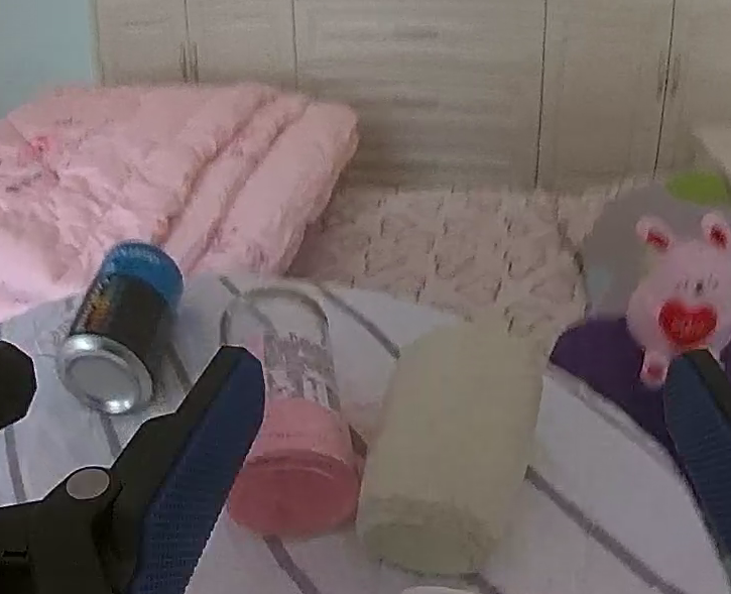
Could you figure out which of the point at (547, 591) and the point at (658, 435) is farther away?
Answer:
The point at (658, 435) is the farther one.
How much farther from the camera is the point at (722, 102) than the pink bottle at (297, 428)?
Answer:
The gap is 137.8 cm.
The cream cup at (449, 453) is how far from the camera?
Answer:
Around 26.1 cm.
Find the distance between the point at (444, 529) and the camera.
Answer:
I'd say 24.6 cm.
